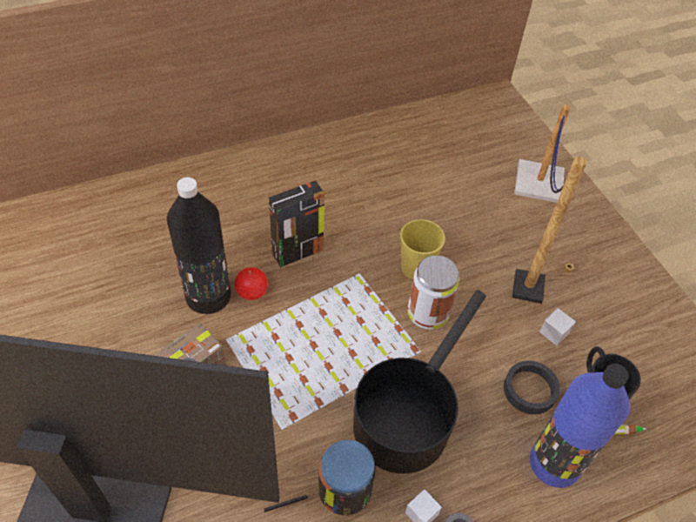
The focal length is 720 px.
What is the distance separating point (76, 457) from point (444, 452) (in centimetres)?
59.0

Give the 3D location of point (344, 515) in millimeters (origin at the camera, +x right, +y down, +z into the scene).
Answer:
(-6, 405, 1152)

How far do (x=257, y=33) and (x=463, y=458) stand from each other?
35.64 inches

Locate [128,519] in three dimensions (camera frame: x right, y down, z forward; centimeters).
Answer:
(-34.3, 40.4, 113.0)

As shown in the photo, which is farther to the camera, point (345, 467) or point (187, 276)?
point (187, 276)

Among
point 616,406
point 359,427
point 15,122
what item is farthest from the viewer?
point 15,122

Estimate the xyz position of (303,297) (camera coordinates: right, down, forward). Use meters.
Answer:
(-0.087, 0.072, 1.411)

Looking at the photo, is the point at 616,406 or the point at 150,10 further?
the point at 150,10

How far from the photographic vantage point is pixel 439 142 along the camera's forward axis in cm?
169.6

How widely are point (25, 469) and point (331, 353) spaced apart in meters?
0.55

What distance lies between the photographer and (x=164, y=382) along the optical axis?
2.537 ft

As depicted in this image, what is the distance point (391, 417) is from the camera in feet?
4.14

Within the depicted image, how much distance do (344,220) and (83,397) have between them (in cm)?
80.3

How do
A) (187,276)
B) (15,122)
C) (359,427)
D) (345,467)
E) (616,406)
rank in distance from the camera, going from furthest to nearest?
(15,122) → (187,276) → (359,427) → (345,467) → (616,406)

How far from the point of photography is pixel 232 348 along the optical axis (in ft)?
4.38

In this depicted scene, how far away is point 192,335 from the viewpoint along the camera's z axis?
1.27m

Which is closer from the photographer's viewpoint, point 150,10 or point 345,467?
point 345,467

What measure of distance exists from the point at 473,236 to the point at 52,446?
3.044 ft

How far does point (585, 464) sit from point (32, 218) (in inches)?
45.83

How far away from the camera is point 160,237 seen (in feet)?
4.88

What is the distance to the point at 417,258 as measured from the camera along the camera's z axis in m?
1.38

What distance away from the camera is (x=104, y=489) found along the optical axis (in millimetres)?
1158

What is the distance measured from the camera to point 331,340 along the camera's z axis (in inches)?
53.34
